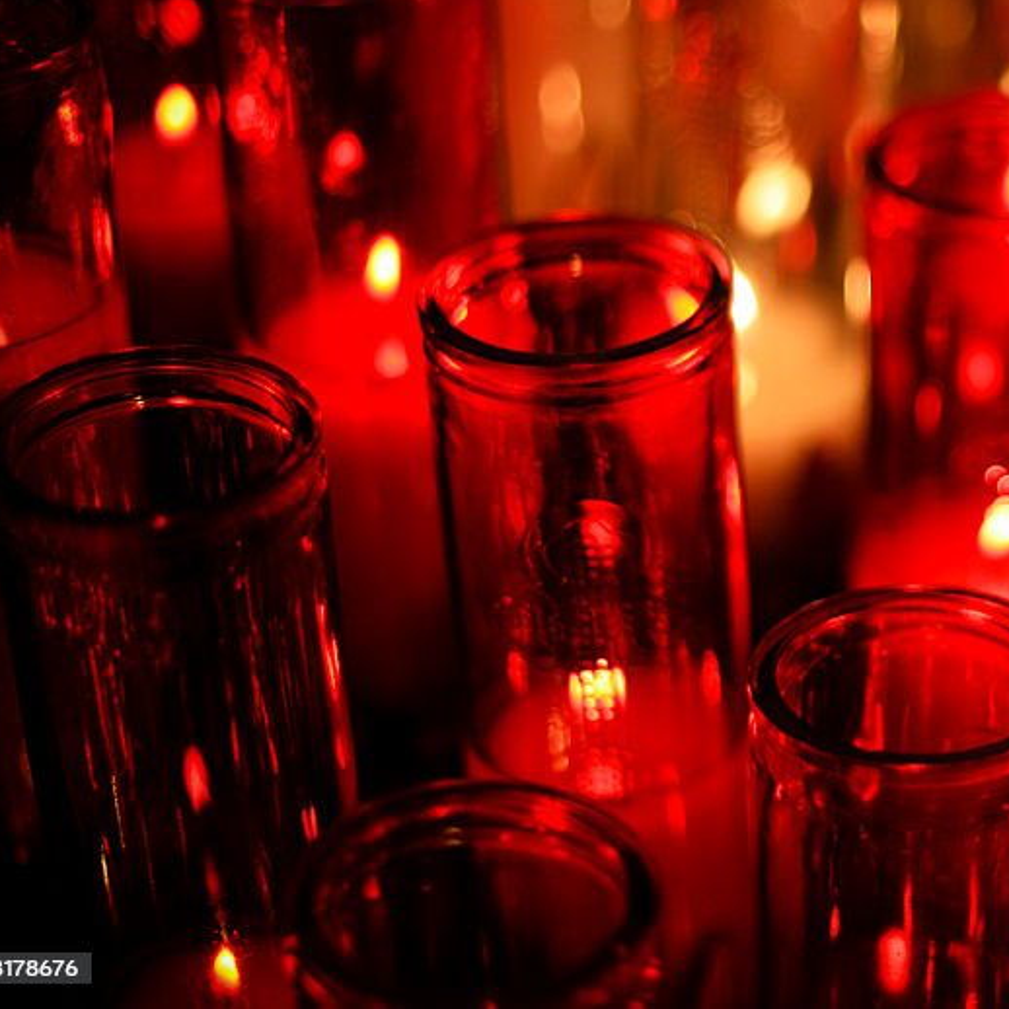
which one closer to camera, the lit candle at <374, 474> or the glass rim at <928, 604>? the glass rim
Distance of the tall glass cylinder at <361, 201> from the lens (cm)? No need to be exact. 74 centimetres
